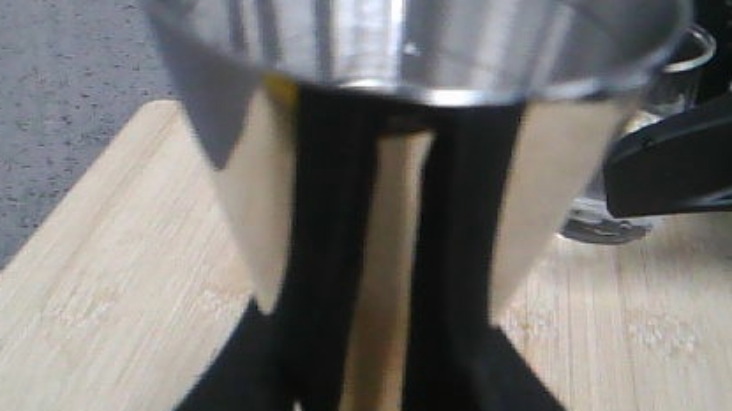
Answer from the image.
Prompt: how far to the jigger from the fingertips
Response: ~1.8 inches

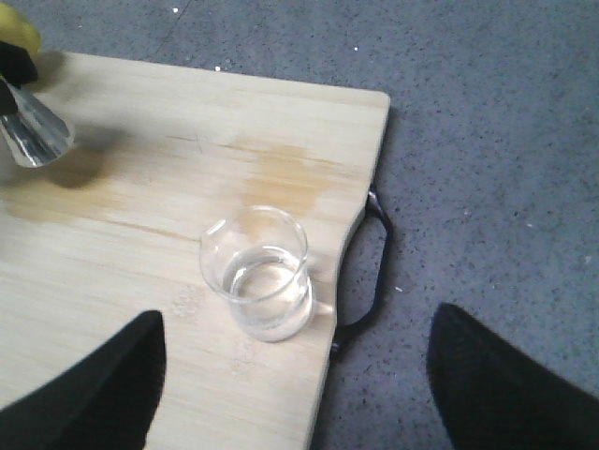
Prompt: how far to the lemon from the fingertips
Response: ~14.1 inches

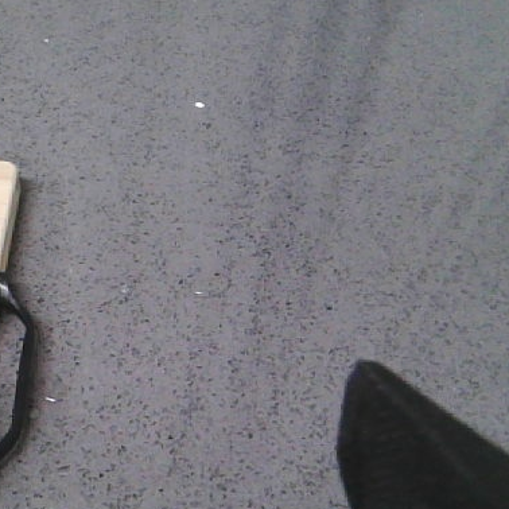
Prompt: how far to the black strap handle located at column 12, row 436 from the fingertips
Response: ~6.9 inches

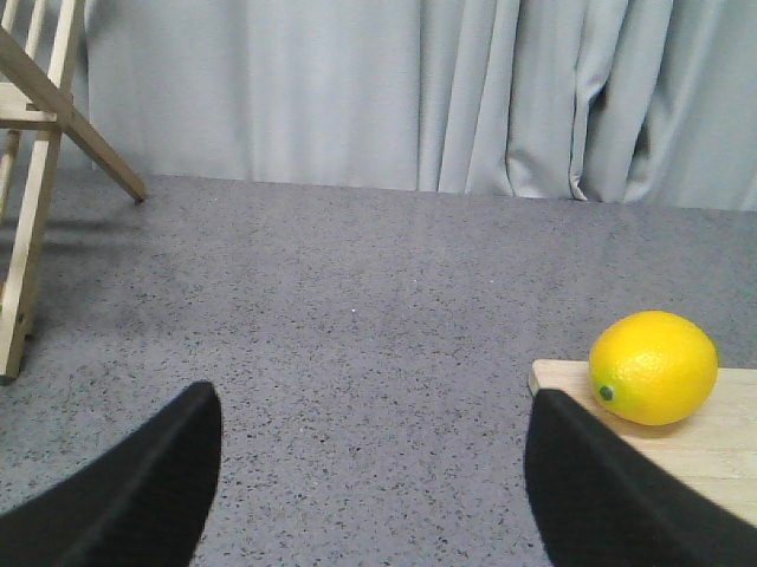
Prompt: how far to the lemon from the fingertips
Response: ~10.7 inches

